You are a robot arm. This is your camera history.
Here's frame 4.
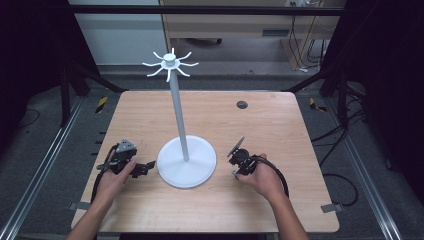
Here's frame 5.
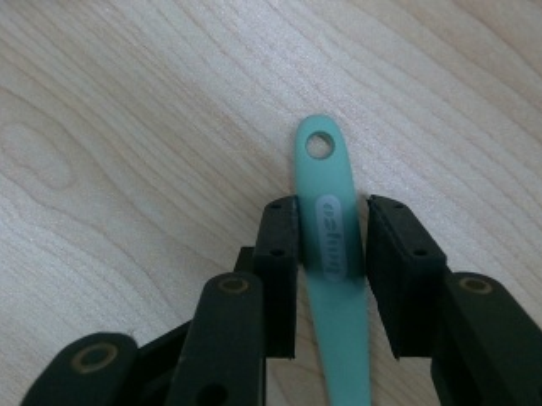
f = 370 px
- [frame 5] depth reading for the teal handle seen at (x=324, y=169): 0.096 m
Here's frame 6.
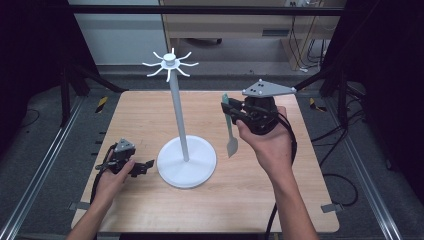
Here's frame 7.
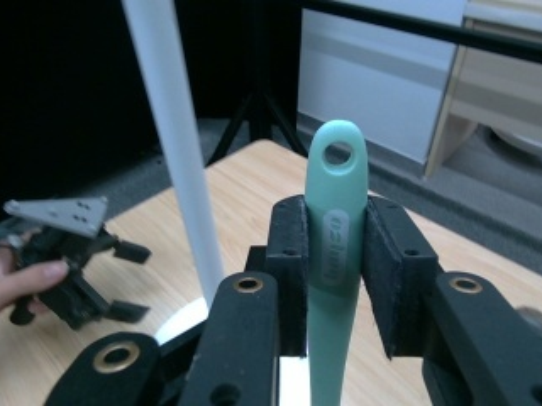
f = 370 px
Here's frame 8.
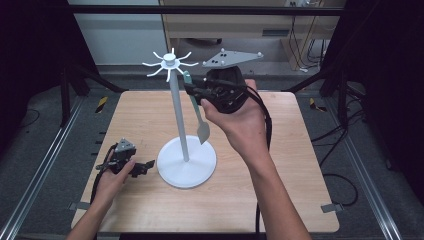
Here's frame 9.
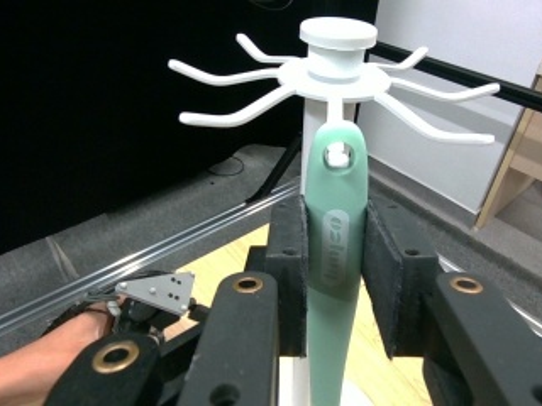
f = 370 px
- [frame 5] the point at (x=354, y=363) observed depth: 0.093 m
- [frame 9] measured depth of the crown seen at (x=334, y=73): 0.116 m
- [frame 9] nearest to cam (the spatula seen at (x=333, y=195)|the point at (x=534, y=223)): the spatula seen at (x=333, y=195)
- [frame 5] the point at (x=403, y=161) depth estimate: 0.108 m
